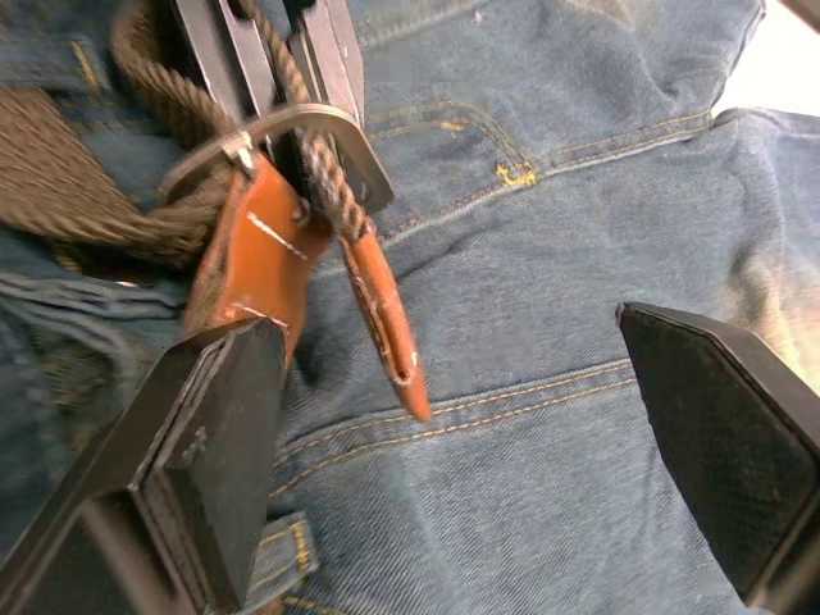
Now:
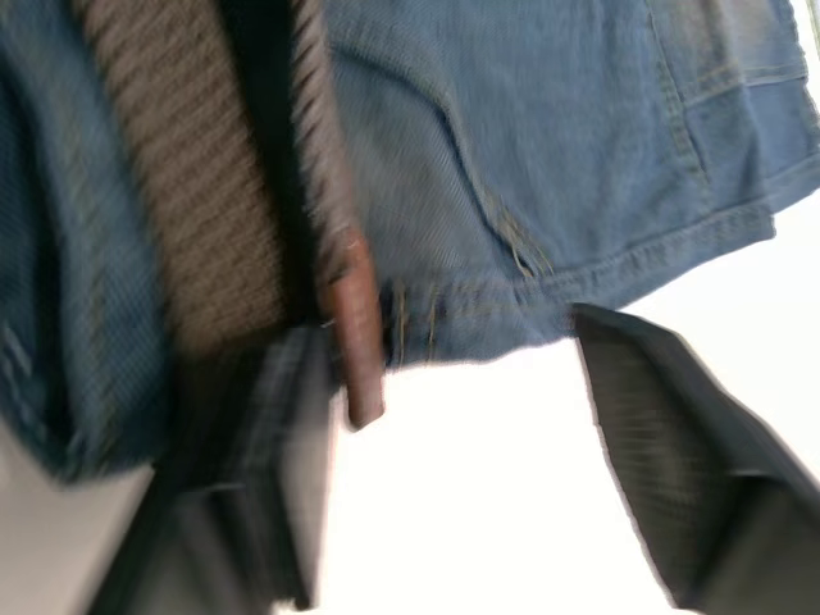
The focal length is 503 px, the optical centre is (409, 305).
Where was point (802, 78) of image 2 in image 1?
out of view
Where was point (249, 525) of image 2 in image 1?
on the gripper
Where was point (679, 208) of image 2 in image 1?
out of view
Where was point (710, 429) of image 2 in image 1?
on the gripper
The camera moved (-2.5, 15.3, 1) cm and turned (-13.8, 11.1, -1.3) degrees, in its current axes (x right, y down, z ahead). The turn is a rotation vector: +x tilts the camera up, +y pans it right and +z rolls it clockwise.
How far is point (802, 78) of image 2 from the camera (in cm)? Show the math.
Match in image 1: out of view, so can't triangulate
Depth ≈ 29.7 cm
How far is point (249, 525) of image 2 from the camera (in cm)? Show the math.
Match in image 1: it moves with the camera, so can't triangulate
Depth ≈ 5.9 cm
